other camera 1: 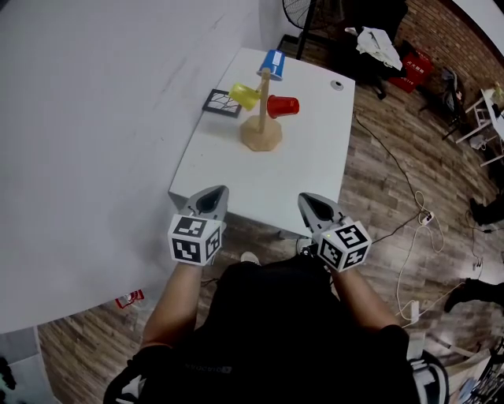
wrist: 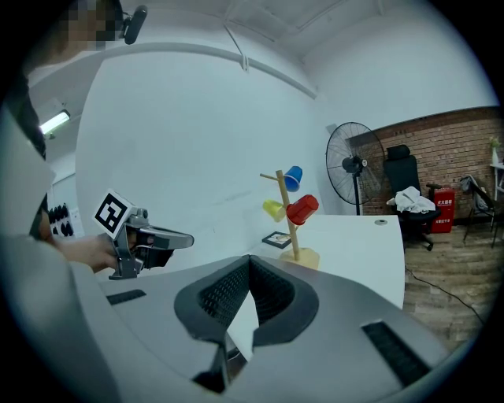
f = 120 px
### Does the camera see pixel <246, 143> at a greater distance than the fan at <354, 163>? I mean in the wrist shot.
Nope

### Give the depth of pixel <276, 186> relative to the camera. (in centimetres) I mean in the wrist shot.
Its depth is about 72.6 cm.

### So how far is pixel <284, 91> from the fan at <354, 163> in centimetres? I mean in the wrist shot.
It comes to 97.5 cm.

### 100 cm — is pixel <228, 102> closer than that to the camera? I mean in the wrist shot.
Yep

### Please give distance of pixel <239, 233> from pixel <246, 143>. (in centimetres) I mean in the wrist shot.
Approximately 48.7 cm.

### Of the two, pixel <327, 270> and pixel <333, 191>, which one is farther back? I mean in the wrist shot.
Pixel <333, 191> lies farther out.

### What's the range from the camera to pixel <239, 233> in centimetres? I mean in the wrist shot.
It's about 57.2 cm away.

